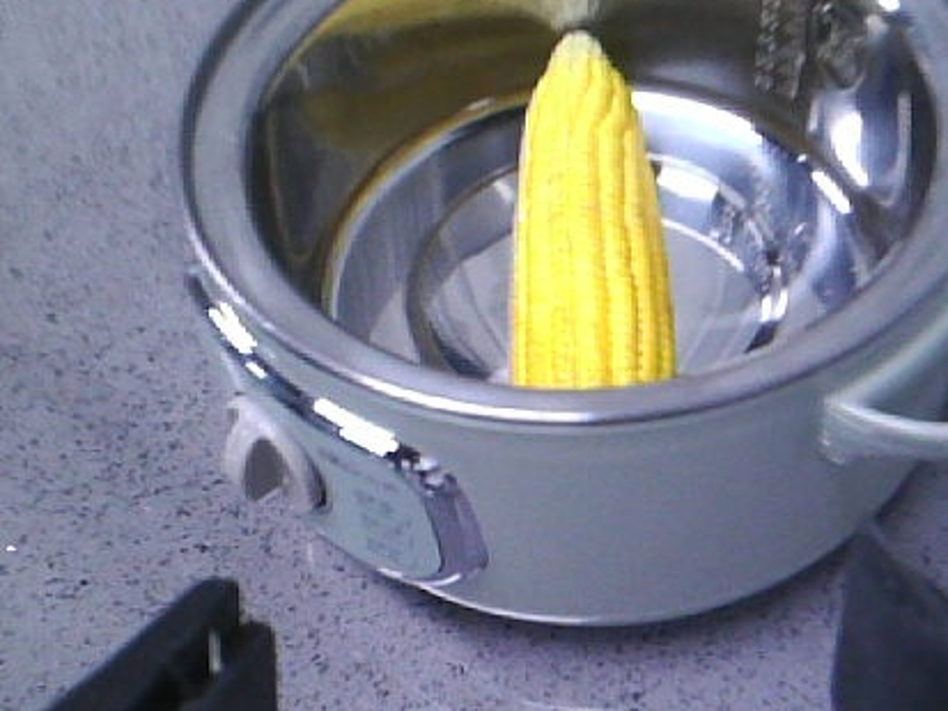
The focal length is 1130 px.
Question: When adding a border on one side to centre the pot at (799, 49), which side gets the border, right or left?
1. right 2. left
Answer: 1

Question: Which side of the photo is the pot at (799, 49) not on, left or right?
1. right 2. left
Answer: 2

